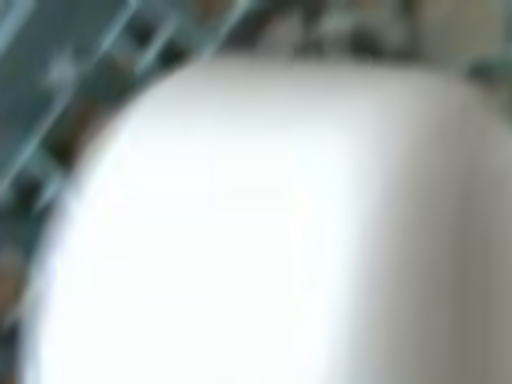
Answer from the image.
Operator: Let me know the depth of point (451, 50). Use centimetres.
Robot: The depth of point (451, 50) is 26.0 centimetres.
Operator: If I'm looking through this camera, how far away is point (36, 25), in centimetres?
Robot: Point (36, 25) sits 27.3 centimetres from the camera.
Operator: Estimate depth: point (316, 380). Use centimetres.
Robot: The range from the camera to point (316, 380) is 12.0 centimetres.
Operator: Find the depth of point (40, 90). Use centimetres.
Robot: The distance from the camera to point (40, 90) comes out to 29.2 centimetres.
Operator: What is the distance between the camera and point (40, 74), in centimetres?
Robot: The depth of point (40, 74) is 28.8 centimetres.
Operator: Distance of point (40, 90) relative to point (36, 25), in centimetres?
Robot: Between point (36, 25) and point (40, 90), the distance is 2.6 centimetres.
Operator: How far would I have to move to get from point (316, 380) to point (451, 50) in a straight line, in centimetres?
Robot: The actual distance between point (316, 380) and point (451, 50) is close to 16.8 centimetres.
